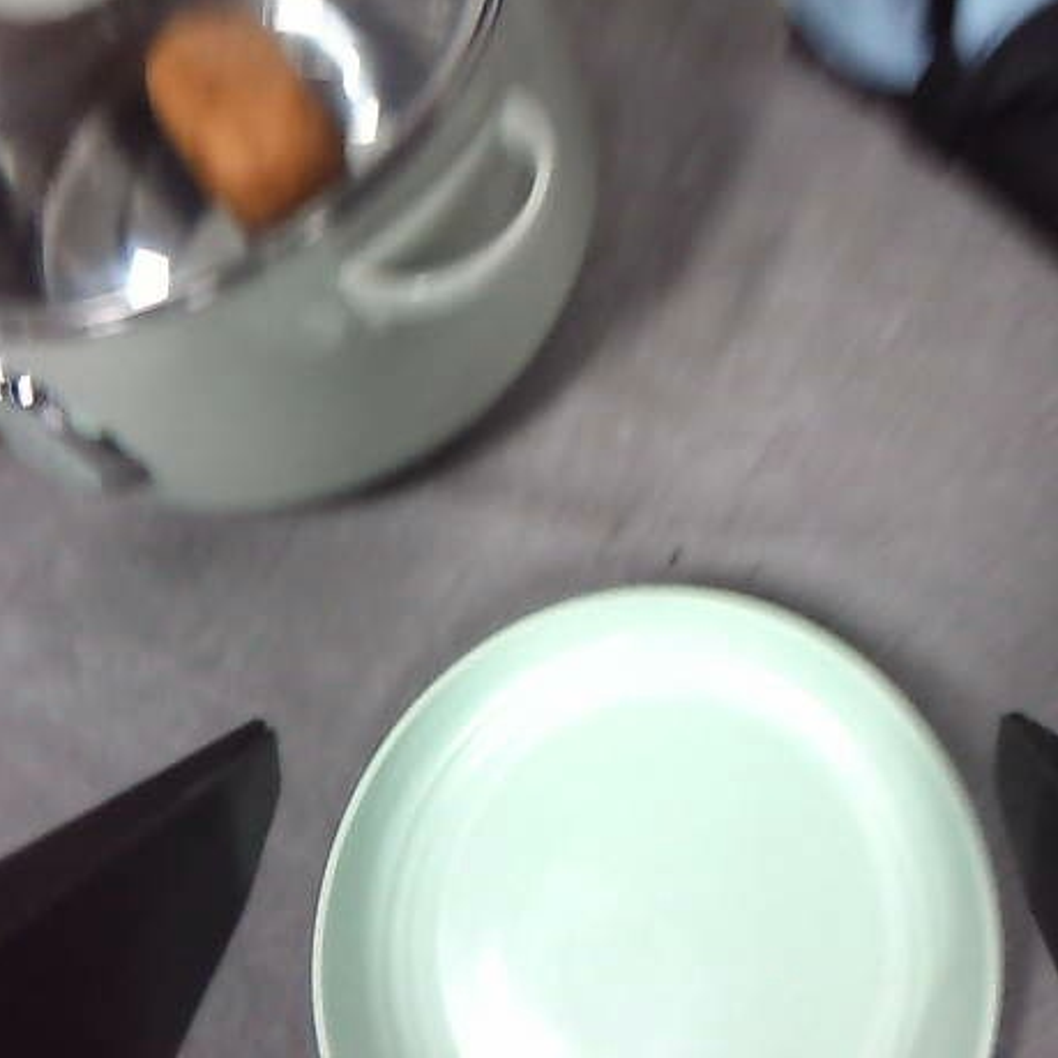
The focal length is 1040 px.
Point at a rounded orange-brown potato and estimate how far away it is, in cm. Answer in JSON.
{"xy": [257, 137], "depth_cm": 35.4}
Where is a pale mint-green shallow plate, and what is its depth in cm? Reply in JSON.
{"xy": [660, 828], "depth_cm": 32.8}
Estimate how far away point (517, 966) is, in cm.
32.0
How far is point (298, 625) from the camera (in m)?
0.382
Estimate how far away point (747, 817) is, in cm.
32.5
